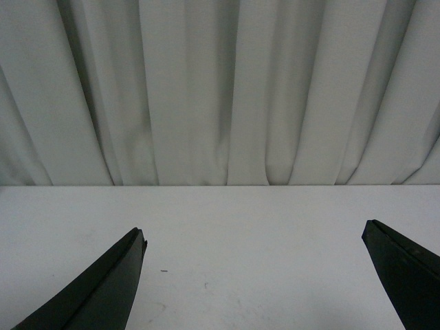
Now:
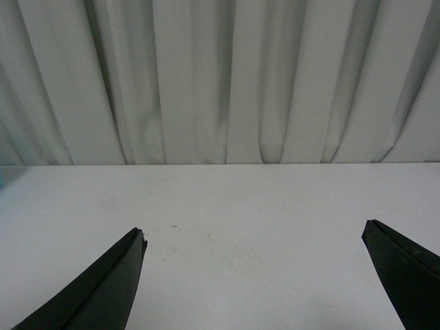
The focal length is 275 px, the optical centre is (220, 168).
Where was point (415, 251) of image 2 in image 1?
on the gripper
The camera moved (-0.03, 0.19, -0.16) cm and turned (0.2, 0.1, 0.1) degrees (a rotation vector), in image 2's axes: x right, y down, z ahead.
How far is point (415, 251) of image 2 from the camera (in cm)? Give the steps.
Same point in image 1: it moves with the camera, so can't triangulate
Estimated depth ≈ 7.9 cm
